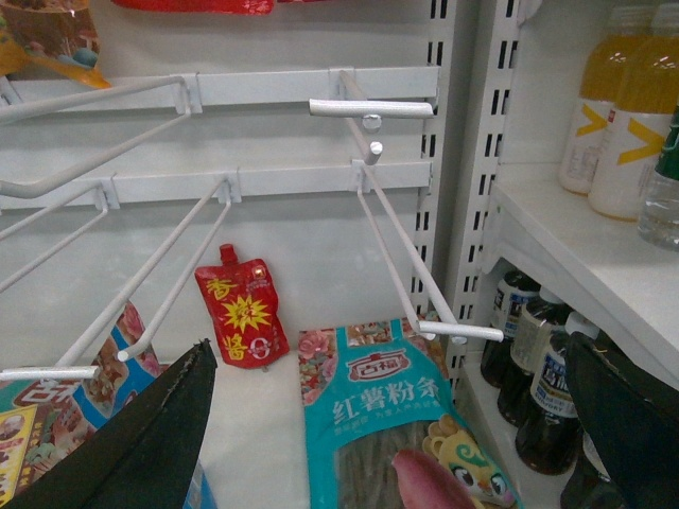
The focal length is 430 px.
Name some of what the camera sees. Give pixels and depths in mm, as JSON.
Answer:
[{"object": "teal noodle packet", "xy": [398, 413], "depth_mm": 454}]

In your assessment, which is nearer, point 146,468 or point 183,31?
point 146,468

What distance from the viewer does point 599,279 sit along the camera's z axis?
0.329 metres

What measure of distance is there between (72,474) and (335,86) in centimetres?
41.4

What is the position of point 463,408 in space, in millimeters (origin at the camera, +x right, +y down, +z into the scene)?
(171, 214, 643)

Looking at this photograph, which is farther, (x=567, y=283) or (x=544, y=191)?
(x=544, y=191)

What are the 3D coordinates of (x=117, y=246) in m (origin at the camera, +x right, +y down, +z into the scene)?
(-0.278, -0.025, 0.511)

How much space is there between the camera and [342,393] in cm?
50.3

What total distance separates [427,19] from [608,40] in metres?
0.178

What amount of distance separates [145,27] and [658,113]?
0.463 m

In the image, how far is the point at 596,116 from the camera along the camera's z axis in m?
0.434

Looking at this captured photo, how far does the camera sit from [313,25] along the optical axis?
16.24 inches

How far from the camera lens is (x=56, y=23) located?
33.9 cm

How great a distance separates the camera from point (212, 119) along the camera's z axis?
1.449ft

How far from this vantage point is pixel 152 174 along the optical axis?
461mm

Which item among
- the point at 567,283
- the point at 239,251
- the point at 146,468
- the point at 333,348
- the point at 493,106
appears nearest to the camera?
the point at 146,468

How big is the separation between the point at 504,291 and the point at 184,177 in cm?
41.3

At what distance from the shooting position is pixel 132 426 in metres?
0.072
